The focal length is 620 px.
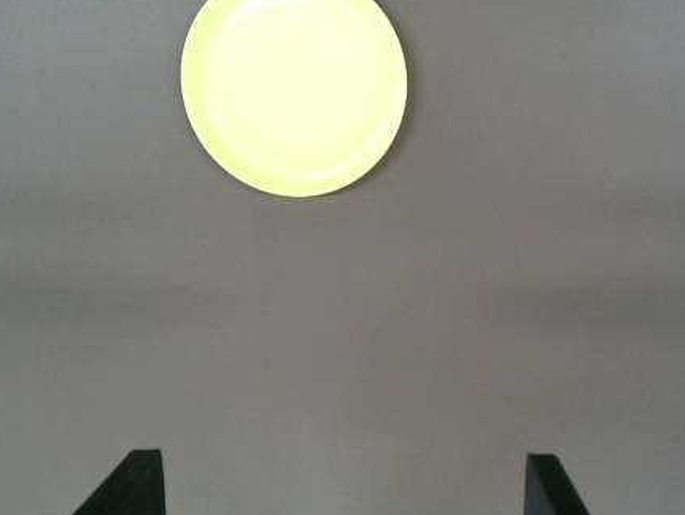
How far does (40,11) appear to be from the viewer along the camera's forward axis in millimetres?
526

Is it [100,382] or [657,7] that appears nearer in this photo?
[657,7]

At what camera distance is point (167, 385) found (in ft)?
2.048

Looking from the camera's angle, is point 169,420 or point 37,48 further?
point 169,420

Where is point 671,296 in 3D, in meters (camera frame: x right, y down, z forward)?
(0.300, 0.036, 0.538)

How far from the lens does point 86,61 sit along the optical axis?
21.05 inches

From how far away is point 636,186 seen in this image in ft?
1.678

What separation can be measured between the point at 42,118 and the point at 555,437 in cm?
56.1

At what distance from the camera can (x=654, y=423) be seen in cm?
57.8

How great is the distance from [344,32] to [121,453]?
18.73 inches

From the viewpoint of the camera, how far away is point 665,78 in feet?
1.581

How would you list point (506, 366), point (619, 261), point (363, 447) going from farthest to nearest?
1. point (363, 447)
2. point (506, 366)
3. point (619, 261)

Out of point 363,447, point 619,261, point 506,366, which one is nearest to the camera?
point 619,261

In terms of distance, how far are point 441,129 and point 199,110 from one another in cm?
20.4

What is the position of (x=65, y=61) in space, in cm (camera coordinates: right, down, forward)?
(-23.4, -16.7, 53.7)

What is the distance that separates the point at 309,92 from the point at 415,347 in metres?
0.252

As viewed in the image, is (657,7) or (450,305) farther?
(450,305)

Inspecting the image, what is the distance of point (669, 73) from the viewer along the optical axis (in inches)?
18.92

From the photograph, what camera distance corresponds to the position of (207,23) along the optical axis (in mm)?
500

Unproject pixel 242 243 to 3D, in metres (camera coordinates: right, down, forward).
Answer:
(-0.090, -0.012, 0.570)

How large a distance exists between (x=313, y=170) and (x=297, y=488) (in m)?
0.335

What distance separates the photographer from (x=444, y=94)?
1.667 ft

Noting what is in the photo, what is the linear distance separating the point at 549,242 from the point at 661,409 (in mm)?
207
